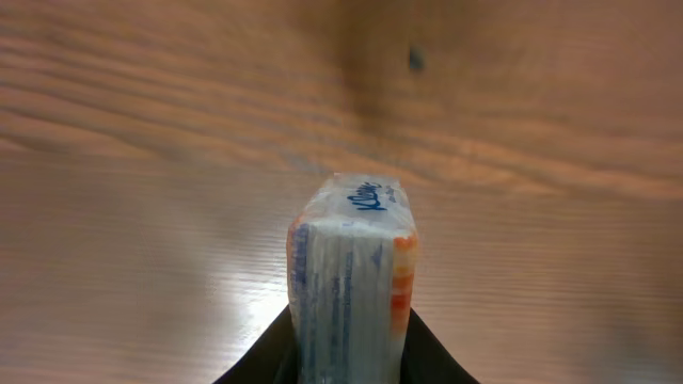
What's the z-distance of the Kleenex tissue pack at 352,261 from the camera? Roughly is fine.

roughly 7 cm

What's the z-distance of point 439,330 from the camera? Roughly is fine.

roughly 27 cm

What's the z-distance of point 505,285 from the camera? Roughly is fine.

roughly 27 cm

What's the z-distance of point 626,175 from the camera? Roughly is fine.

roughly 26 cm

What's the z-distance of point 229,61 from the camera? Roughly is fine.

roughly 23 cm

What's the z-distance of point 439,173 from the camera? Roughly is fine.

roughly 25 cm

